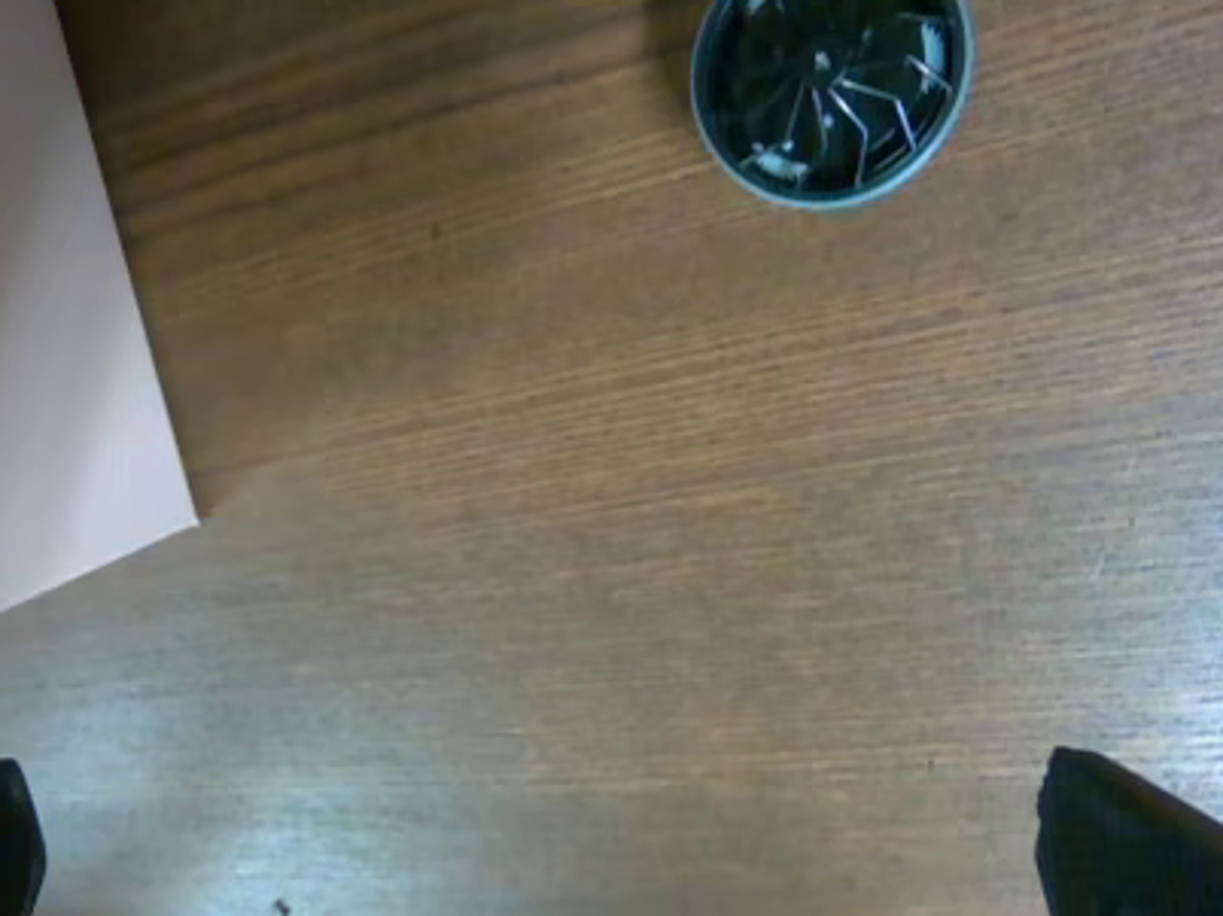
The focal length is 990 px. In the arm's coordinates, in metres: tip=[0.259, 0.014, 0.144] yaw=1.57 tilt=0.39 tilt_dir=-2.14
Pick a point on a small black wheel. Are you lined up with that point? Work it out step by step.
Small black wheel: at (835, 41)
Where the gripper would land: (729, 465)
Error right in the picture ≈ 0.019 m
Error up in the picture ≈ 0.090 m
Picture right, in the arm's axes = (cos(yaw), sin(yaw)) = (cos(1.57), sin(1.57)) = (0.001, 1.000)
Picture up, in the arm's axes = (-sin(yaw), cos(yaw)) = (-1.000, 0.001)
Move = error right · picture right + error up · picture up = 0.019 · (0.001, 1.000) + 0.090 · (-1.000, 0.001) = (-0.090, 0.019) m
Goal = tip + move = (0.259, 0.014) + (-0.090, 0.019) = (0.169, 0.033) m
Length of the move = √((-0.090)² + 0.019²) = 0.092 m
Lined up (within 0.02 m)? 0.092 ≥ 0.02, so no
